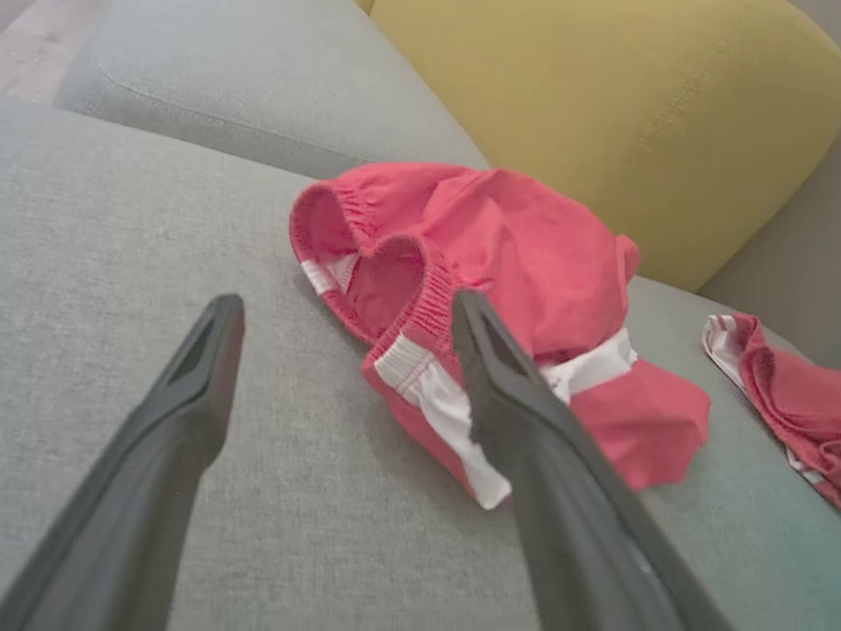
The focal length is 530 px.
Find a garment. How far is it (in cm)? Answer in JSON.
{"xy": [539, 268], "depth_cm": 27.1}
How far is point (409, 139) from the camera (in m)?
0.660
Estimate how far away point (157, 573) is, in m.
0.063
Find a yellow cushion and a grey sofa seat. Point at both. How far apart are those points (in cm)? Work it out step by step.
Yellow cushion: at (635, 78), depth ≈ 62.7 cm
Grey sofa seat: at (239, 62), depth ≈ 60.9 cm
Difference in the image plane ≈ 46.7 cm
Depth difference = 62.7 − 60.9 = 1.8 cm
Straight-line distance = √(difference in the image plane² + depth difference²) = √(46.7² + 1.8²) = 46.7 cm
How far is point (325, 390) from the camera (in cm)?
23.5
